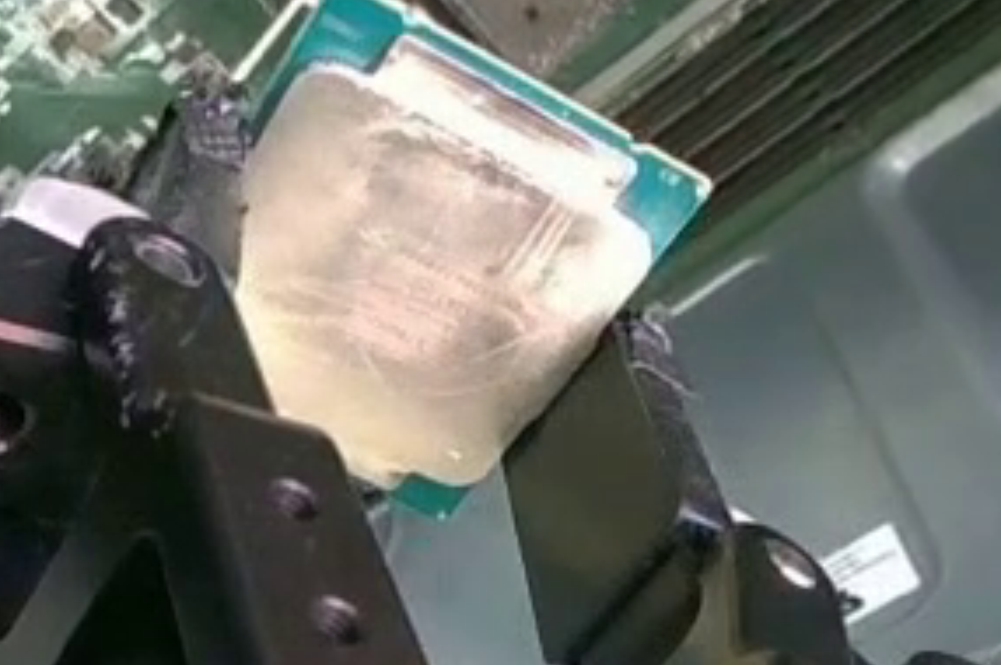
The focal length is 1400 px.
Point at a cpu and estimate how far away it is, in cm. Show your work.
Pixel: (442, 267)
Edge pixels: (247, 163), (585, 356)
Size in pixels = √((585 - 247)² + (356 - 163)²) = 389 px
True size ≈ 4.2 cm
Distance from the camera = focal length · true size / size in pixels = 1400 · 4.2 / 389 = 15.1 cm
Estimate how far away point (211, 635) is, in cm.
7.7
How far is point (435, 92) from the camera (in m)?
0.135
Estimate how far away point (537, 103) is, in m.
0.139
